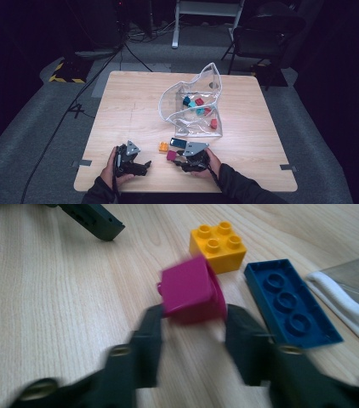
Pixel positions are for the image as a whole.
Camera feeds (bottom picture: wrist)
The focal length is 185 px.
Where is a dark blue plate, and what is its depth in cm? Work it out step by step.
Location: (292, 306)
Opposite edges: (256, 263), (314, 347)
Apparent size = √((314 - 256)² + (347 - 263)²) = 102 px
Physical size ≈ 6.2 cm
Distance from the camera = focal length × physical size / apparent size = 185 × 6.2 / 102 = 11.2 cm
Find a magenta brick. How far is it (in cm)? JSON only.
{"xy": [190, 291], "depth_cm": 8.8}
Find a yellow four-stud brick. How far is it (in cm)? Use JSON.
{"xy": [218, 246], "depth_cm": 12.4}
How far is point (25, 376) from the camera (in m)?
0.098
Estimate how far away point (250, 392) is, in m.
0.097
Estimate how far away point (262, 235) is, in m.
0.167
